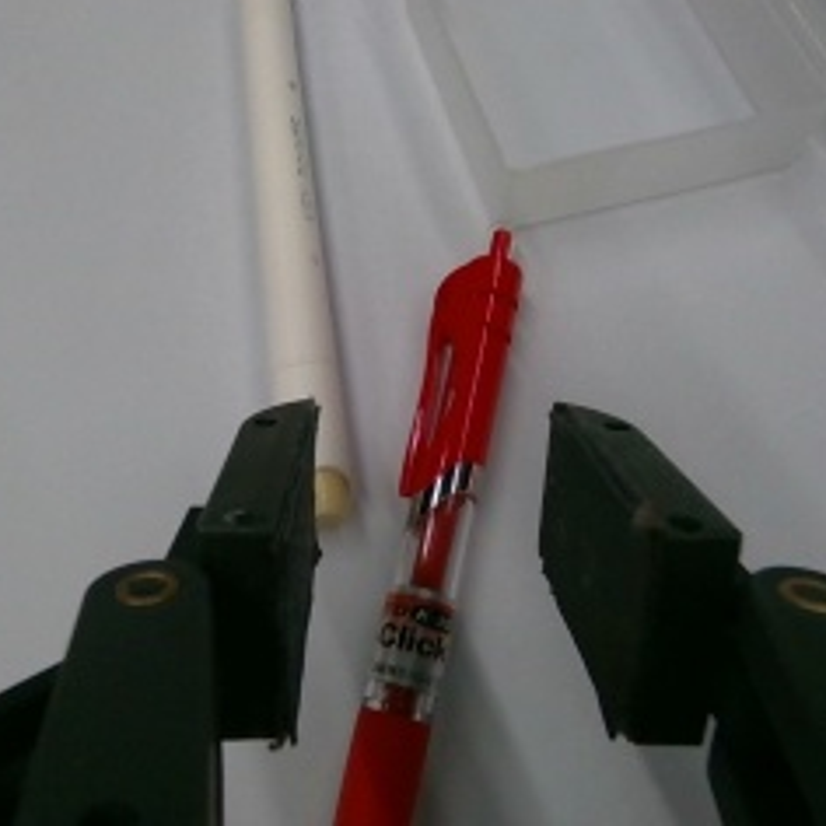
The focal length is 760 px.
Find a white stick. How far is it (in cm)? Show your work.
Location: (292, 250)
Edge pixels: (260, 262), (323, 254)
Size in pixels = sqrt((323 - 260)^2 + (262 - 254)^2) = 64 px
Physical size ≈ 1.3 cm
Distance = focal length * physical size / size in pixels = 760 * 1.3 / 64 = 15.4 cm
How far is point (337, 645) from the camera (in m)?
0.132
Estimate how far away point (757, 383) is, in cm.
14.7
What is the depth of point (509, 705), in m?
0.127
